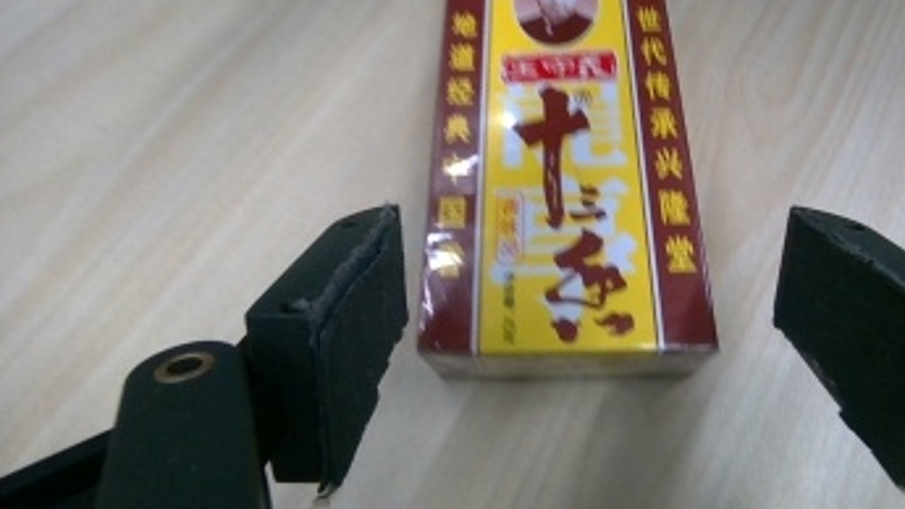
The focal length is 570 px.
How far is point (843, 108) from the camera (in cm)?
16.1
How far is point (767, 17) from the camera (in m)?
0.177
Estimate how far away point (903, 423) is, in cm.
6.9
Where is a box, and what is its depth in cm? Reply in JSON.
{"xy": [567, 284], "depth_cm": 11.2}
